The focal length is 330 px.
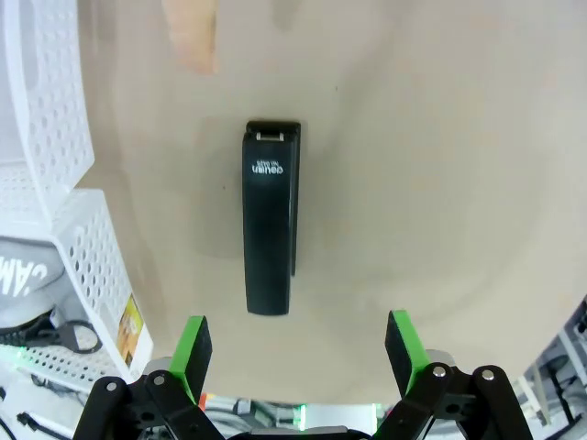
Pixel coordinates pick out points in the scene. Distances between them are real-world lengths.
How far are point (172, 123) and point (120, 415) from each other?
6.62 inches

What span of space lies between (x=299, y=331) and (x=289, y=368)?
68 millimetres

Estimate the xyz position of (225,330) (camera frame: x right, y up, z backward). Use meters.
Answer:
(-0.067, -0.101, -0.305)

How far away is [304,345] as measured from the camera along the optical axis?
0.31 m

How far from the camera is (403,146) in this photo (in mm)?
200

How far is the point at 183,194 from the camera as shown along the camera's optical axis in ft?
0.74

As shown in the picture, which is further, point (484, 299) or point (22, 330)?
point (484, 299)

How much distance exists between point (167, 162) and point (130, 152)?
2.8cm

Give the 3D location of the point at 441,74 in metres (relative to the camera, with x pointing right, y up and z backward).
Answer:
(0.088, 0.090, -0.172)

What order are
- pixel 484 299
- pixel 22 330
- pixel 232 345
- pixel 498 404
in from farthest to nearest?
pixel 232 345 → pixel 484 299 → pixel 22 330 → pixel 498 404

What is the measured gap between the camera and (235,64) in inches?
6.88

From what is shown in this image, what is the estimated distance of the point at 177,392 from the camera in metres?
0.10

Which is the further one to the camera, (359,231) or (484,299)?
(484,299)

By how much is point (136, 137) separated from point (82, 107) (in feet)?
0.15

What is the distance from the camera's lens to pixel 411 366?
0.360 feet

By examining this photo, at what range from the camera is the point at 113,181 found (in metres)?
0.22

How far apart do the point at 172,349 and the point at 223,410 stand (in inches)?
18.18

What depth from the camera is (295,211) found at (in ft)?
0.63

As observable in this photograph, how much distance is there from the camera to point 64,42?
14.3cm

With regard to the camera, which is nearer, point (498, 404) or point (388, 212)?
point (498, 404)

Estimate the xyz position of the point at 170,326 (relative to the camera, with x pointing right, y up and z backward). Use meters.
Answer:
(-0.125, -0.101, -0.307)

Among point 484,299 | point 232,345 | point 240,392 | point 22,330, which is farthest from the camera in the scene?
point 240,392

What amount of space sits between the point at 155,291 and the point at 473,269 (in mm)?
280
